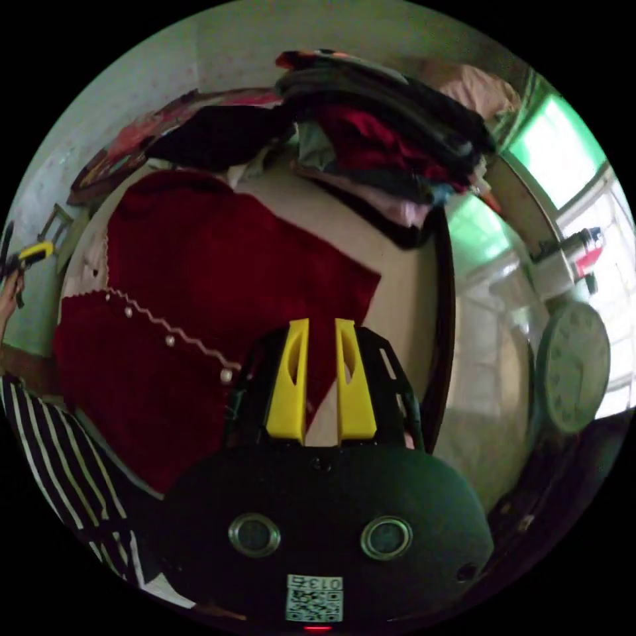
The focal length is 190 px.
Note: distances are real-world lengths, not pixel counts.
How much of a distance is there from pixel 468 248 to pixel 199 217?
0.674m

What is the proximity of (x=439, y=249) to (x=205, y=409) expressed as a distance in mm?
618

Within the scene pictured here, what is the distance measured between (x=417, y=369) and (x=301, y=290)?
0.892 feet

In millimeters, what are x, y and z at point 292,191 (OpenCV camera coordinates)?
(-69, -337, 405)

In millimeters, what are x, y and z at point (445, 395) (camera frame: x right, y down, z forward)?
(220, 124, 268)

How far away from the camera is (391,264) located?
0.387 meters

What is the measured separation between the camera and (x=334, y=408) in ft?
0.981

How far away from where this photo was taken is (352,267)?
0.354 meters

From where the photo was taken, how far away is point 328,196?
0.415 metres

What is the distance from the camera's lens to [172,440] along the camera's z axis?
235mm

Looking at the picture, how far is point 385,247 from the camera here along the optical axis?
15.59 inches

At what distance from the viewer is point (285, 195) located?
0.399 meters

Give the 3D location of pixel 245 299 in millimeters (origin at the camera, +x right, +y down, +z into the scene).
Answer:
(-131, -43, 312)

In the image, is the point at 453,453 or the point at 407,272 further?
the point at 407,272

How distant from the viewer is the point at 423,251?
1.351ft

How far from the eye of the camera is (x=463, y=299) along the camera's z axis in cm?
32.7

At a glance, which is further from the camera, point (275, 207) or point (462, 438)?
point (275, 207)

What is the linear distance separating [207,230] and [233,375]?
0.310 meters

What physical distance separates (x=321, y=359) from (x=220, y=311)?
0.643 ft

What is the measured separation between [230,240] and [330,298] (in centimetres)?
23.7
